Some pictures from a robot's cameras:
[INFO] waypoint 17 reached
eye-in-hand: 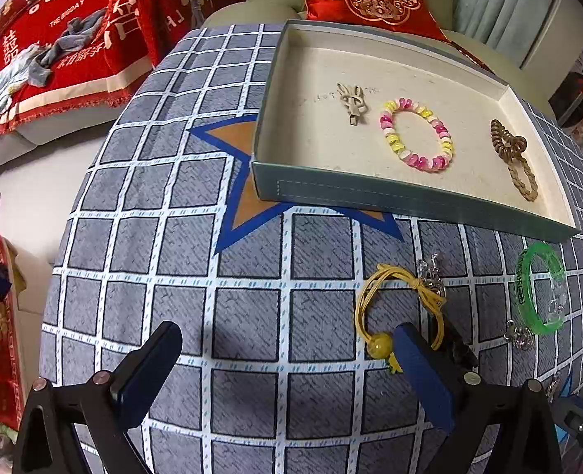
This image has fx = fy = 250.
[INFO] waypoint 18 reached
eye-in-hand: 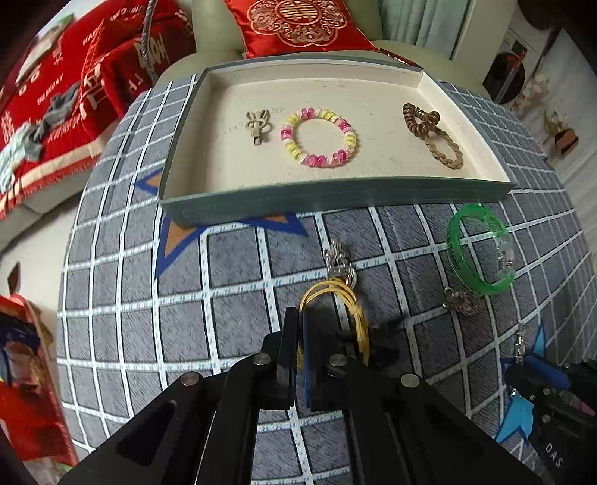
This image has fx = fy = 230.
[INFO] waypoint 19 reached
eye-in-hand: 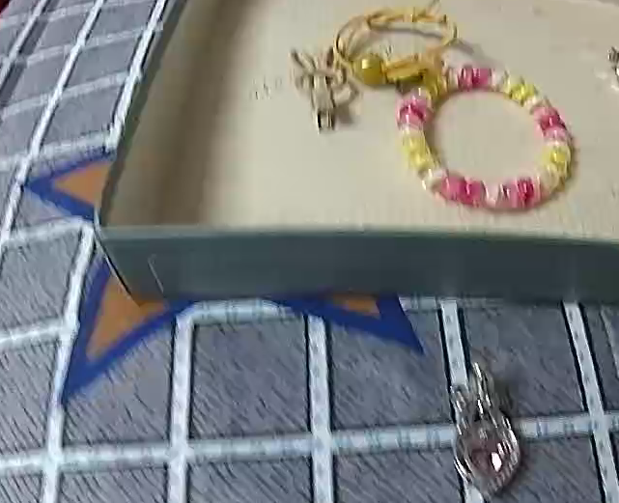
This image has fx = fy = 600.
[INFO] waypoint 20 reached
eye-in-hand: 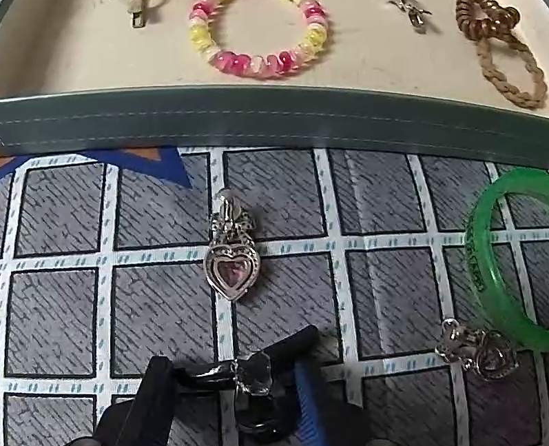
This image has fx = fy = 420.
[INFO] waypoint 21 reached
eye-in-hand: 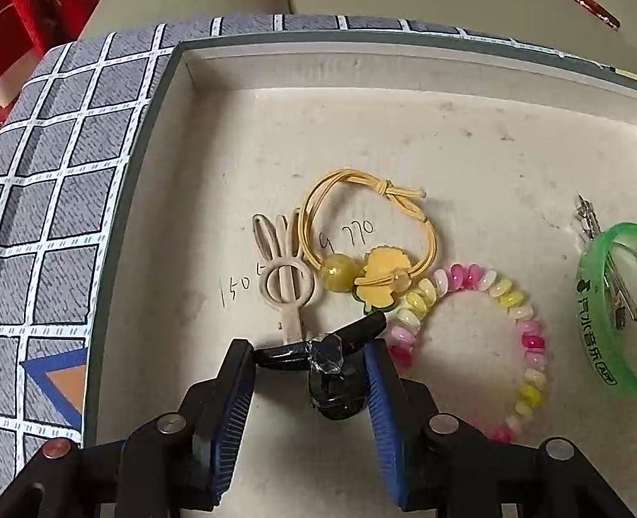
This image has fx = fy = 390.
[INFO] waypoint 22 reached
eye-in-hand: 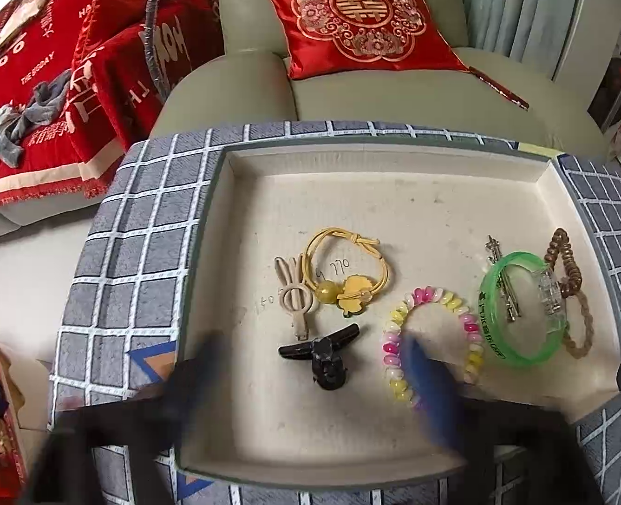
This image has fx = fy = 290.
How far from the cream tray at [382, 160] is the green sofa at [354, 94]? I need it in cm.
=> The straight-line distance between the green sofa at [354, 94] and the cream tray at [382, 160] is 33 centimeters.
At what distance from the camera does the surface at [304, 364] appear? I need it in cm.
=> The surface at [304, 364] is at a depth of 15 centimeters.
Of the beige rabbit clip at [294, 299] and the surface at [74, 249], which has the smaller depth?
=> Of the two, the beige rabbit clip at [294, 299] and the surface at [74, 249], the one nearest the camera is the beige rabbit clip at [294, 299].
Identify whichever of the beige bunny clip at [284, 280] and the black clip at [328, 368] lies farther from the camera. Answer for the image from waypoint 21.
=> As for the beige bunny clip at [284, 280] and the black clip at [328, 368], the farther away is the beige bunny clip.
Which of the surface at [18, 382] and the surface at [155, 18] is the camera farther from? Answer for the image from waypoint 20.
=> As for the surface at [18, 382] and the surface at [155, 18], the farther away is the surface at [155, 18].
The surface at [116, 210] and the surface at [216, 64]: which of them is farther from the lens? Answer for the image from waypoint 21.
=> From the camera's viewpoint, the farther of the surface at [116, 210] and the surface at [216, 64] is the surface at [216, 64].
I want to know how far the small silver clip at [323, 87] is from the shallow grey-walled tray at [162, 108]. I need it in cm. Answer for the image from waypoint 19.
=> The real-world distance between the small silver clip at [323, 87] and the shallow grey-walled tray at [162, 108] is approximately 6 centimeters.
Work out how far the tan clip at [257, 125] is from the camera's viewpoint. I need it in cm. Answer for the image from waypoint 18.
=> The depth at the tan clip at [257, 125] is 18 centimeters.
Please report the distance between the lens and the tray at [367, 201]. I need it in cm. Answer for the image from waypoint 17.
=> From the look of it, the tray at [367, 201] is 14 centimeters from the camera.
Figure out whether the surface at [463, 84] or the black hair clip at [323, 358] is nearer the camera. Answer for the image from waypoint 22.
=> Of the black hair clip at [323, 358] and the surface at [463, 84], the camera is closer to the black hair clip at [323, 358].
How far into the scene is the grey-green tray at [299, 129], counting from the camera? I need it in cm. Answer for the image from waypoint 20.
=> The range from the camera to the grey-green tray at [299, 129] is 15 centimeters.
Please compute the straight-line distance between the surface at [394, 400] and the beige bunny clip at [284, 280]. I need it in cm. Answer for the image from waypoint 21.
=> The straight-line distance between the surface at [394, 400] and the beige bunny clip at [284, 280] is 6 centimeters.
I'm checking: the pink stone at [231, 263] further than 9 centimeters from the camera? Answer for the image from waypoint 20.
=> yep
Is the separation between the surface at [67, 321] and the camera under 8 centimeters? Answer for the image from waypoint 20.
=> nope
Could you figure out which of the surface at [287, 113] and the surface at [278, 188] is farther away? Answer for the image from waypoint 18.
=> Seen from the camera, of the surface at [287, 113] and the surface at [278, 188] the further one is the surface at [287, 113].
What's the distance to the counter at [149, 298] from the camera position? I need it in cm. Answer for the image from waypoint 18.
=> The counter at [149, 298] lies at roughly 13 centimeters from the camera.
